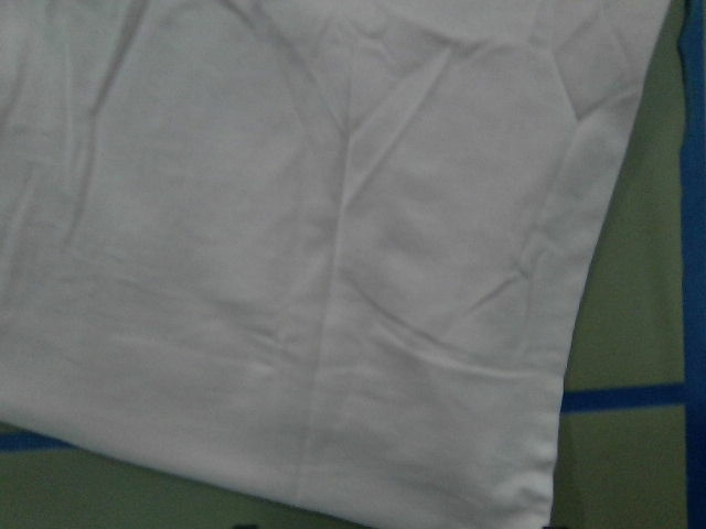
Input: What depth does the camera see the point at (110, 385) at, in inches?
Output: 9.7 inches
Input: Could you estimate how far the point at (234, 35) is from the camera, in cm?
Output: 21.4 centimeters
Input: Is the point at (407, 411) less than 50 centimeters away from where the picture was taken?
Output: yes
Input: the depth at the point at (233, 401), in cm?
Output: 24.1 centimeters
